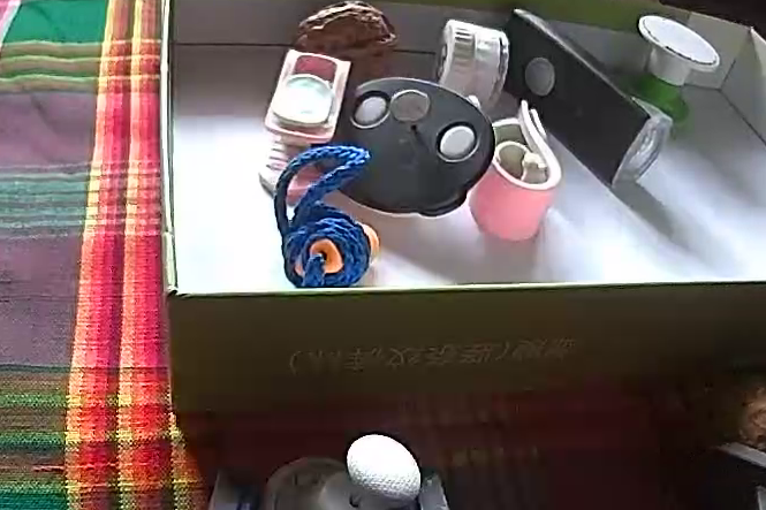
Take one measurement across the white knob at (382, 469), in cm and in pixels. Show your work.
Real size: about 1.2 cm
Opposite edges: (348, 450), (419, 490)
Size in the image = sqrt((419 - 348)^2 + (490 - 450)^2) = 81 px
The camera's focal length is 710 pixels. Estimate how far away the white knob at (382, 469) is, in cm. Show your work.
Distance from the camera = focal length * real size / size in the image = 710 * 1.2 / 81 = 10.5 cm
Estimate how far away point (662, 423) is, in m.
0.153
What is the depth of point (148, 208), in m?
0.174
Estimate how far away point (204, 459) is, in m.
0.133
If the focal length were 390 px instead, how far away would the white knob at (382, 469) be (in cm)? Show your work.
Distance from the camera = focal length * real size / size in the image = 390 * 1.2 / 81 = 5.8 cm
